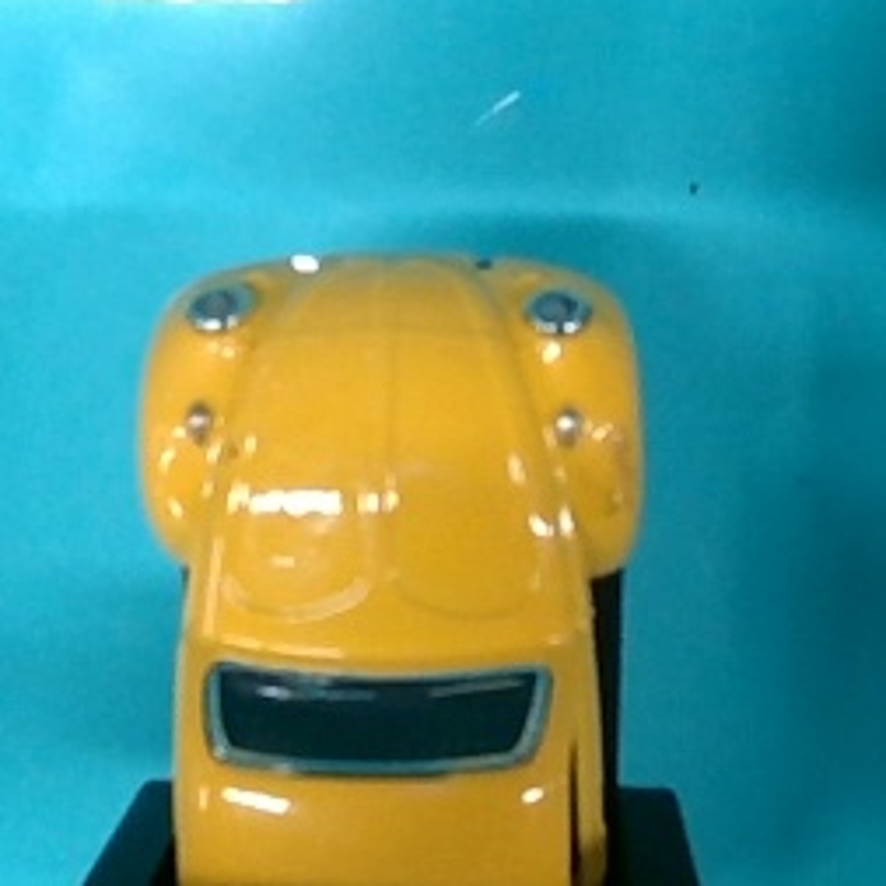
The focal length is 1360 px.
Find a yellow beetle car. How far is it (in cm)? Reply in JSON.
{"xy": [393, 695], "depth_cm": 11.7}
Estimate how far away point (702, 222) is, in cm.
18.6
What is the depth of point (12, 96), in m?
0.182
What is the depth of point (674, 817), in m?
0.152
